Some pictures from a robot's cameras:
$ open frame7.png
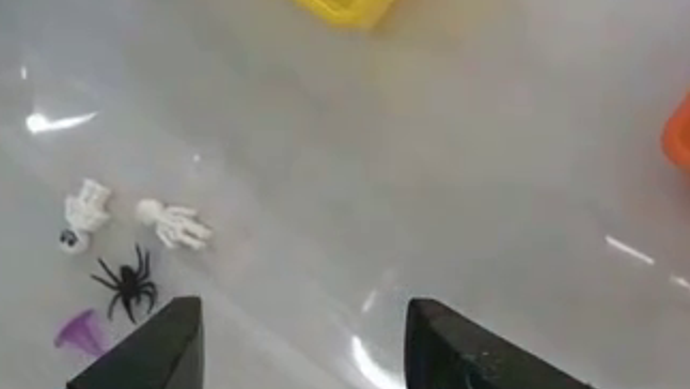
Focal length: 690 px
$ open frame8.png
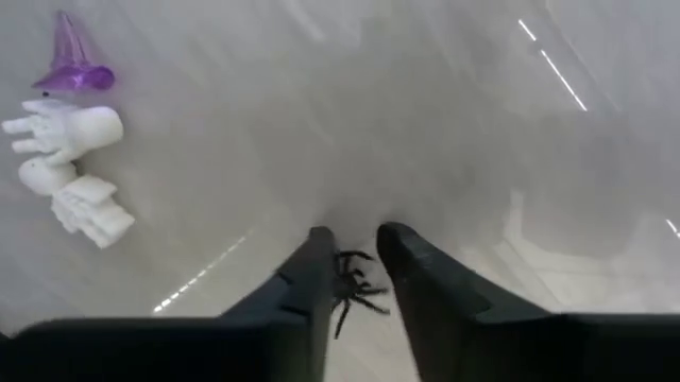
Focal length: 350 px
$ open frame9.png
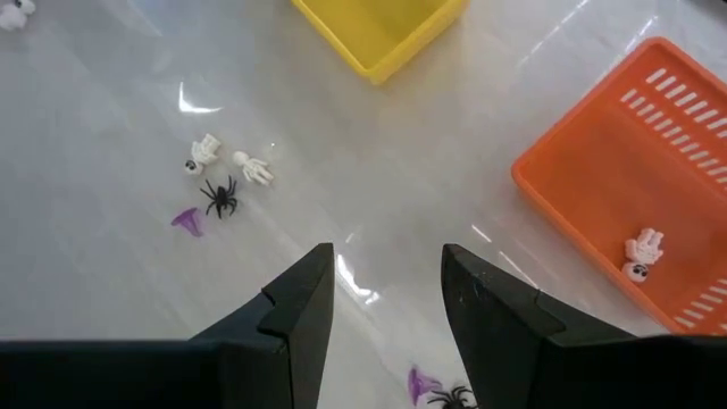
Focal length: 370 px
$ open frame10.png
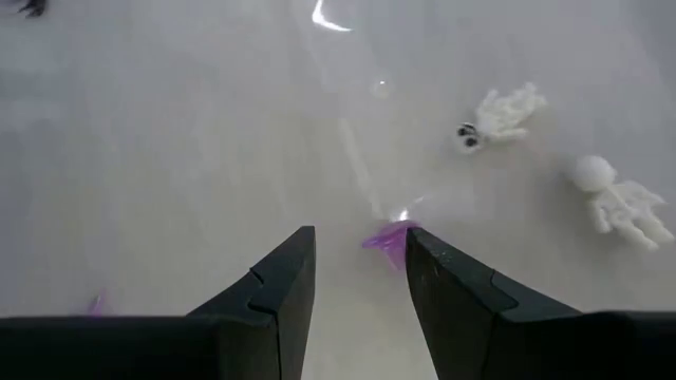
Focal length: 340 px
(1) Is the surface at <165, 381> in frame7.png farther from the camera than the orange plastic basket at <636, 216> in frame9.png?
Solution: No
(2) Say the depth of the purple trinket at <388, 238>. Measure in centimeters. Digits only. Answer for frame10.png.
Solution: 14.6
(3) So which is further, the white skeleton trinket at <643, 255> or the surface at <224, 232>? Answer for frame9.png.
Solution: surface at <224, 232>
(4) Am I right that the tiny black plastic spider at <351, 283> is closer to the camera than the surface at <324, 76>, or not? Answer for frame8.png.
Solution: No
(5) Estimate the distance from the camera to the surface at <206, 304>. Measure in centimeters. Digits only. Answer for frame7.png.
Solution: 29.5
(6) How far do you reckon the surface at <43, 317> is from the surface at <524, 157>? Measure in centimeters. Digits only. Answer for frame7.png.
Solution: 22.2
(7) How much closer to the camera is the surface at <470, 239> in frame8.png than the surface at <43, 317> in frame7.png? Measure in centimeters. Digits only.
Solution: 21.5
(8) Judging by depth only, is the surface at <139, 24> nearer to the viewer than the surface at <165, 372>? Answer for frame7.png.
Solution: No
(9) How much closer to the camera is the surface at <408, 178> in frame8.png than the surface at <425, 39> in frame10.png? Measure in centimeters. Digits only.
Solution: 5.4
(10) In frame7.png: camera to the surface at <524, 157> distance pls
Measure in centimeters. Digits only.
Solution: 27.6
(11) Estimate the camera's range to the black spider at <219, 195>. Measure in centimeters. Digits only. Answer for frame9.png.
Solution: 29.7
